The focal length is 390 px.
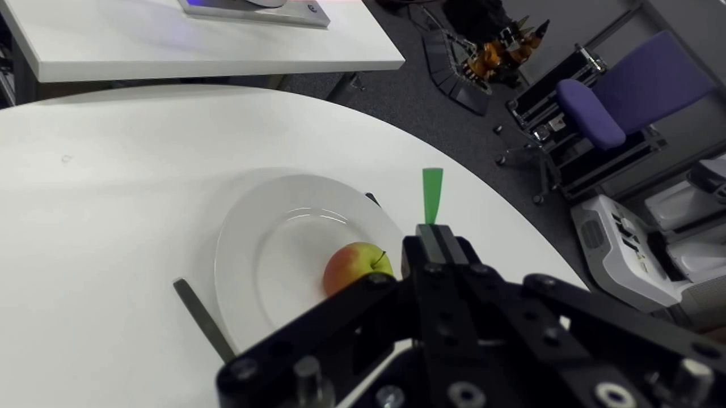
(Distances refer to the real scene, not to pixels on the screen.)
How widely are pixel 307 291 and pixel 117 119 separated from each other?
25.4cm

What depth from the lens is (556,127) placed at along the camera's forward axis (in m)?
2.696

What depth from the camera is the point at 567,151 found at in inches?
111.73

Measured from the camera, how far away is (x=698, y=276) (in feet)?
7.439

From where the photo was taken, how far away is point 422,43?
2.832 metres

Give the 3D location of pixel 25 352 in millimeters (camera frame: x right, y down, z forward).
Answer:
(-219, 99, 258)

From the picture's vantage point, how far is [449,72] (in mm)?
2678

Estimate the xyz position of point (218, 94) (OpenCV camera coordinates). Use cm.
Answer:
(-17.1, -13.5, 47.9)

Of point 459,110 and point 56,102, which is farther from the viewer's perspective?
point 459,110

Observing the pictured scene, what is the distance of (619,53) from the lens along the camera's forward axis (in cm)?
319.3

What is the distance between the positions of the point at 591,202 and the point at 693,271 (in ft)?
2.137

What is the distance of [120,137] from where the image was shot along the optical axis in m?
0.376

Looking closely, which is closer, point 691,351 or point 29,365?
point 691,351

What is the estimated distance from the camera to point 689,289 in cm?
293.7

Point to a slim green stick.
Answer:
(433,196)

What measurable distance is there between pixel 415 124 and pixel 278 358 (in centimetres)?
216.5

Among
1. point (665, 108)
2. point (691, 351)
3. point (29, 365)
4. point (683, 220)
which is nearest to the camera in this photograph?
point (691, 351)

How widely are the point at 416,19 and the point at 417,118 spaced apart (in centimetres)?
123.9
